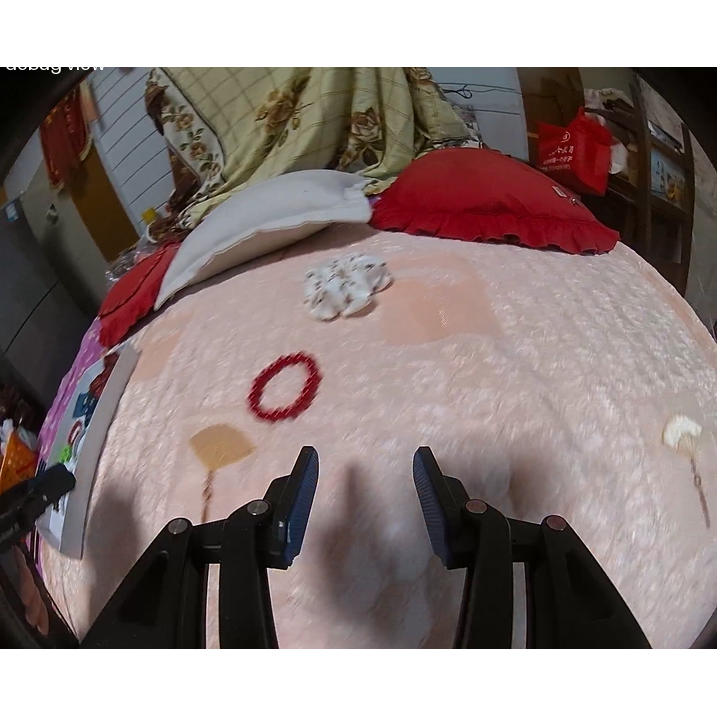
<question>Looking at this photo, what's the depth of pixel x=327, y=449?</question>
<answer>0.180 metres</answer>
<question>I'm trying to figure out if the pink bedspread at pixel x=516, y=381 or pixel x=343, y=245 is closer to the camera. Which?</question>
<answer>the pink bedspread at pixel x=516, y=381</answer>
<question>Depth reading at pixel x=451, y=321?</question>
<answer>0.222 metres</answer>
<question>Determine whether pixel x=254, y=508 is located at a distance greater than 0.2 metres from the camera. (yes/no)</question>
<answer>no</answer>
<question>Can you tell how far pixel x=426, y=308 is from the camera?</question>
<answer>0.239 metres</answer>
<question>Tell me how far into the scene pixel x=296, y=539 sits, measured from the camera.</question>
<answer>0.072 metres</answer>
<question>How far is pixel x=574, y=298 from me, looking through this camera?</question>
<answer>0.207 metres</answer>
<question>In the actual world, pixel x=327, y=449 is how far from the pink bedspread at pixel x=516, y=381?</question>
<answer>0.140 metres</answer>
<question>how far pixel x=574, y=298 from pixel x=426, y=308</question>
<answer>0.161 metres</answer>
